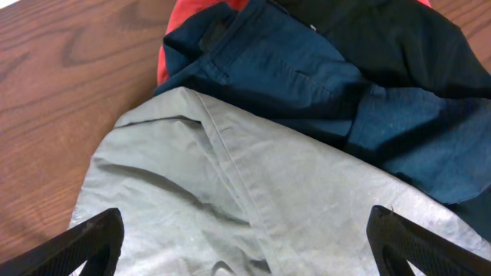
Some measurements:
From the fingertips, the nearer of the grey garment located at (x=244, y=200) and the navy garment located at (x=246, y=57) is the grey garment.
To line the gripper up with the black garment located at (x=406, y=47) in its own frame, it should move 0.21 m to the right and 0.04 m up.
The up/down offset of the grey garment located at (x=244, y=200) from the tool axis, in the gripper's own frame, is 0.07 m down.
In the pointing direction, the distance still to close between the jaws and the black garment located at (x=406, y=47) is 0.27 m.
